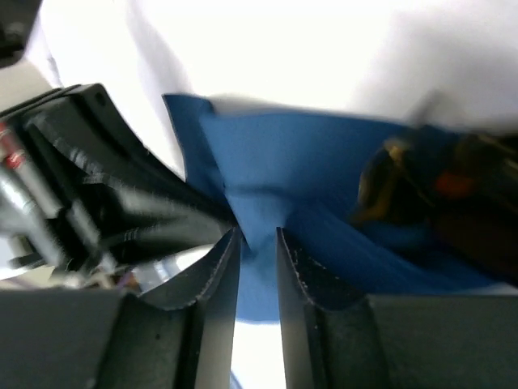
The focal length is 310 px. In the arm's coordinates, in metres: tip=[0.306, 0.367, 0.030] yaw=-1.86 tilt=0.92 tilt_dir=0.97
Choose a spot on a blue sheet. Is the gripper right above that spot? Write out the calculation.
Blue sheet: pixel (285, 166)
Spot straight below the gripper: (271, 221)
Offset right in the picture ≈ 0.001 m
Offset up in the picture ≈ 0.029 m
Picture right, in the arm's axes = (cos(yaw), sin(yaw)) = (cos(-1.86), sin(-1.86)) = (-0.285, -0.958)
Picture up, in the arm's axes = (-sin(yaw), cos(yaw)) = (0.958, -0.285)
Move = offset right × picture right + offset up × picture up = 0.001 × (-0.285, -0.958) + 0.029 × (0.958, -0.285) = (0.027, -0.009) m
New position = tip + move = (0.306, 0.367) + (0.027, -0.009) = (0.333, 0.358) m
Length of the move = √(0.027² + (-0.009)²) = 0.028 m
Lined up (within 0.02 m)? 0.028 ≥ 0.02, so no
